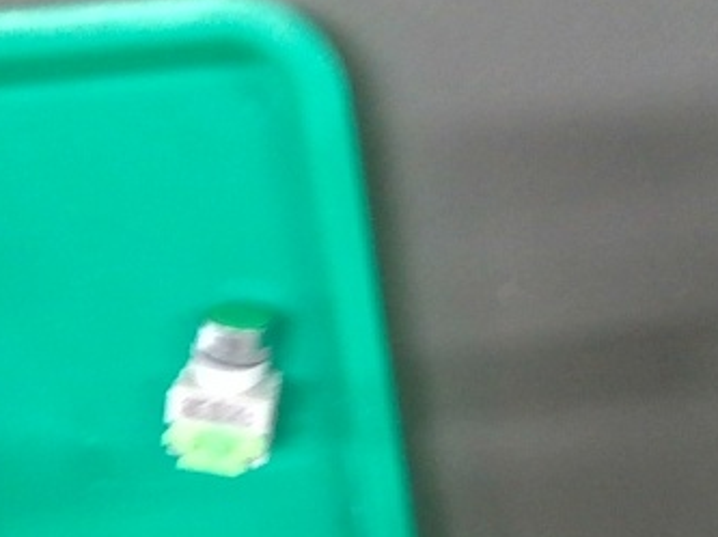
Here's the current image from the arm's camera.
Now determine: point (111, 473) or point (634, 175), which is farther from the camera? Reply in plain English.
Of point (111, 473) and point (634, 175), the camera is farther from point (111, 473).

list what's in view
green tray, small white and green object, grey surface

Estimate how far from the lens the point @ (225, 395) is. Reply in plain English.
From where the picture was taken, the point @ (225, 395) is about 12.8 inches away.

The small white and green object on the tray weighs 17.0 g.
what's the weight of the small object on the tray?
The small object weighs 17.0 g.

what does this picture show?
A blurry view of a small white, silver and green object on a green tray, with a grey surface to the right.

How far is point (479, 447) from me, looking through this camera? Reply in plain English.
The range from the camera to point (479, 447) is 14.0 inches.

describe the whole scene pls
A green tray with a raised rim and a rounded corner takes up the left side, on a dark grey surface. A small object with a green top, a silvery neck and a white and light green body is on the tray near its right edge. The image is quite blurry.

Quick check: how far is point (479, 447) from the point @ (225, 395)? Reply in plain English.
The straight-line distance between point (479, 447) and the point @ (225, 395) is 4.4 inches.

